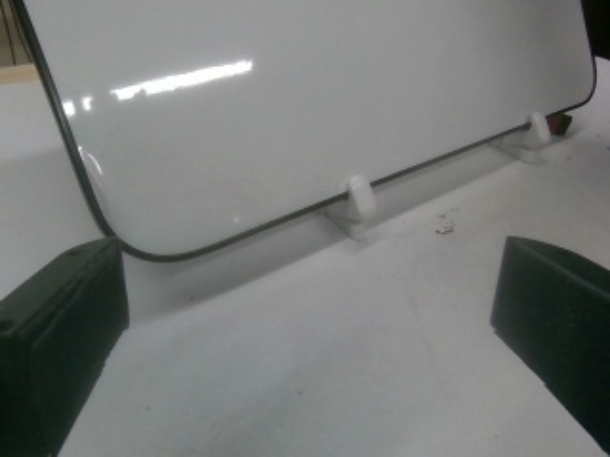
**Question:** Work out how far pixel (406, 197) is from the camera's viewpoint. I need it in cm.
**Answer:** 26.9

**Question:** How far off is pixel (225, 179) from whoever took this picture? I need it in cm.
**Answer:** 18.3

**Question:** how much behind pixel (355, 429) is pixel (241, 231)
I need it in cm.
**Answer:** 2.9

